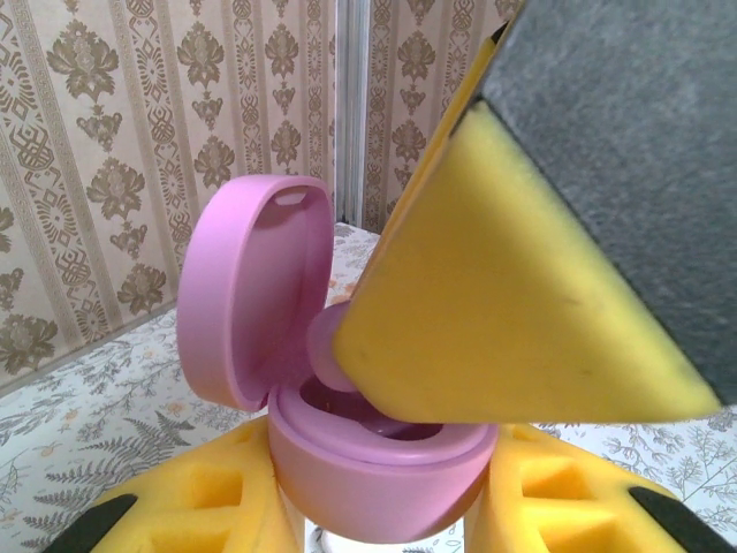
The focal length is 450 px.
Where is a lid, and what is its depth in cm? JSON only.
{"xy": [255, 281], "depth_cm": 8.7}
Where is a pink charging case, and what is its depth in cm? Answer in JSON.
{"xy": [377, 478], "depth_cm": 5.9}
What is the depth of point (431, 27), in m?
0.68
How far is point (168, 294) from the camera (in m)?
0.63
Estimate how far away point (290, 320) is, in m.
0.10
